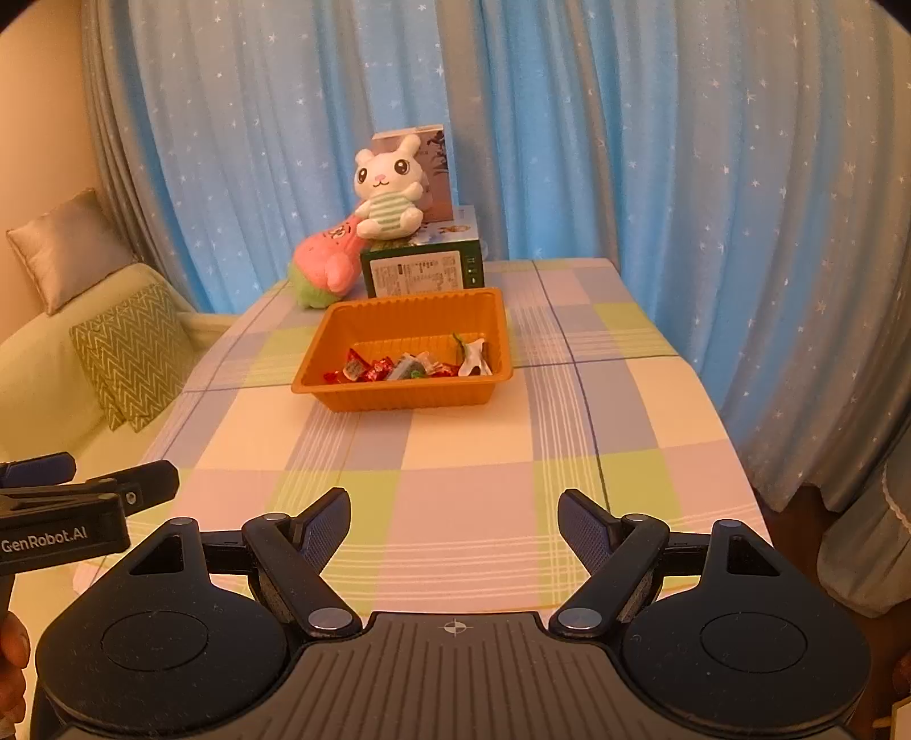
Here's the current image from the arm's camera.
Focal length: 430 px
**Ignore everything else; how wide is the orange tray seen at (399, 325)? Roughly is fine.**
11 inches

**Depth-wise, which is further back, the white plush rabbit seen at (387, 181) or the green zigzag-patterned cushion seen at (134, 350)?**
the green zigzag-patterned cushion

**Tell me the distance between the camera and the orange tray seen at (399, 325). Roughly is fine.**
26 inches

